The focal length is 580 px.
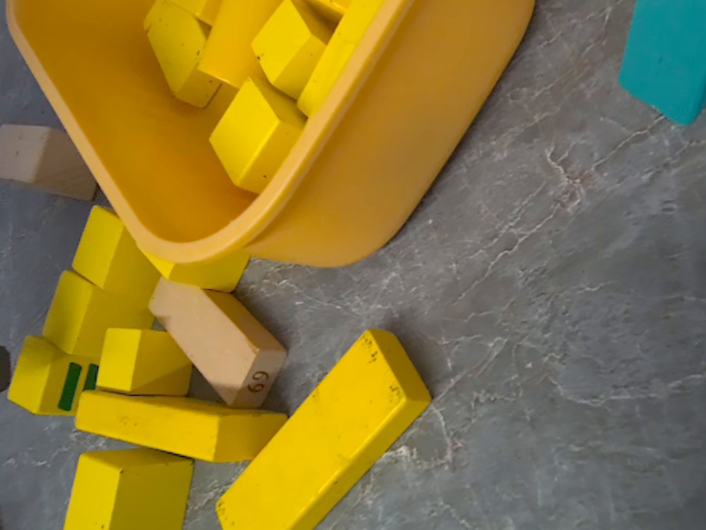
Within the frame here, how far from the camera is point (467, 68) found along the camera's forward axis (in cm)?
18.0

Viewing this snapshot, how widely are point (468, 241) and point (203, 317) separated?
12.2 centimetres

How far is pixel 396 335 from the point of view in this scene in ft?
0.698

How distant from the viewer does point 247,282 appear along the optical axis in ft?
0.907

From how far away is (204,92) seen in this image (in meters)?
0.312

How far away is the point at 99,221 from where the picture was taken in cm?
30.5

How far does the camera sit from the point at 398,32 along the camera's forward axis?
0.510 ft

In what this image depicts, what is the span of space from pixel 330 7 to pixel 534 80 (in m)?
0.088

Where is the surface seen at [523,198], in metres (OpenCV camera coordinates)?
(0.057, -0.021, 0.187)

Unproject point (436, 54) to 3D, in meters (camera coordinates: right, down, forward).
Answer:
(0.025, -0.057, 0.168)

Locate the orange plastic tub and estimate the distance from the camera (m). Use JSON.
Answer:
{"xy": [447, 114], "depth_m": 0.186}

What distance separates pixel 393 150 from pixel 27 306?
29.9 centimetres

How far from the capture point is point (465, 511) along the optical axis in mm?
180

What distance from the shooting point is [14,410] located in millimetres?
388

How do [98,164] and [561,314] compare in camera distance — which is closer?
[561,314]

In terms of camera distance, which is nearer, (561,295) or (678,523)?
(678,523)

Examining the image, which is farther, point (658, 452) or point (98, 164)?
point (98, 164)

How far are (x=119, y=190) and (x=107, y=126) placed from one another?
50 millimetres
